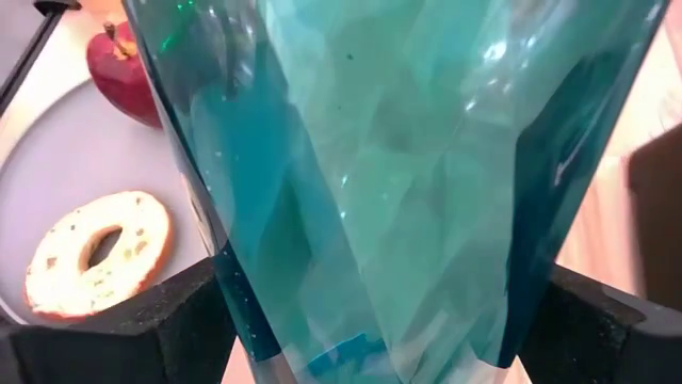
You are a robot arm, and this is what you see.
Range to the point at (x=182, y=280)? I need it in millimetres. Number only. 77
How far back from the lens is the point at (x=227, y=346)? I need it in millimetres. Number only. 89
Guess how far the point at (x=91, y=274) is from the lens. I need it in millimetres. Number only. 253
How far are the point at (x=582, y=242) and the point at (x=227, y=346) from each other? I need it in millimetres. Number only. 273
